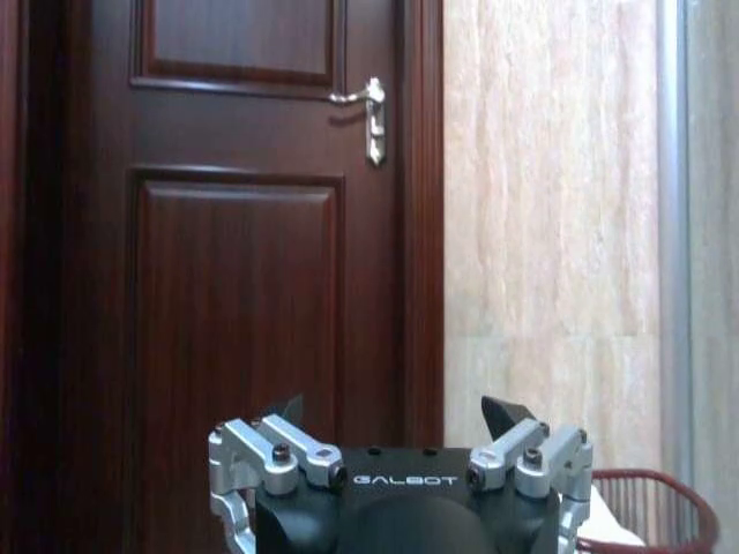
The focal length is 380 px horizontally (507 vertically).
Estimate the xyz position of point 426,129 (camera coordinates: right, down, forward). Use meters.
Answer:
(0.100, -0.215, 0.716)

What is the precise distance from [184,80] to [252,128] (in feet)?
0.499

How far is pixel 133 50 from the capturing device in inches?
29.55

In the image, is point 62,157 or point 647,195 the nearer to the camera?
point 62,157

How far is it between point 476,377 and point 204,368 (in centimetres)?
53.8

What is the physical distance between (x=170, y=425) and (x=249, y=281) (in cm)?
26.3

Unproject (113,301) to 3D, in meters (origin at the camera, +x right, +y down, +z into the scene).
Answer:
(-0.508, 0.032, 0.728)

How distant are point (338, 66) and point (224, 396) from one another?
0.573 meters

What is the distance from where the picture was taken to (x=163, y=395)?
0.739 metres

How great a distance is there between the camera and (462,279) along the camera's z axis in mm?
729

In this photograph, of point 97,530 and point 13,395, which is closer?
point 13,395

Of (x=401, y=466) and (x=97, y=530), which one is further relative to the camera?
(x=97, y=530)

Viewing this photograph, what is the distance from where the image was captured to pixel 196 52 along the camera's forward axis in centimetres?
77.0

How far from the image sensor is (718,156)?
0.786 meters

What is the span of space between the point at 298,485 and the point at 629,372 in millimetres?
843

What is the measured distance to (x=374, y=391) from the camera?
0.798m

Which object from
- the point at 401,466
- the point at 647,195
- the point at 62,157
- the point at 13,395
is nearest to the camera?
the point at 401,466

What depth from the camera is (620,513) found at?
2.361ft

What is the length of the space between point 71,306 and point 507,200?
86.2 centimetres

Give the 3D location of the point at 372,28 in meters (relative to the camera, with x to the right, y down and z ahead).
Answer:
(-0.004, -0.416, 0.825)

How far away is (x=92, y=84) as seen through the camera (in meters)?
0.736

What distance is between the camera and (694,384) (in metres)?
0.733

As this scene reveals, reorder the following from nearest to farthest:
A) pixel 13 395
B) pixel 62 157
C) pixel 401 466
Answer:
pixel 401 466 → pixel 13 395 → pixel 62 157
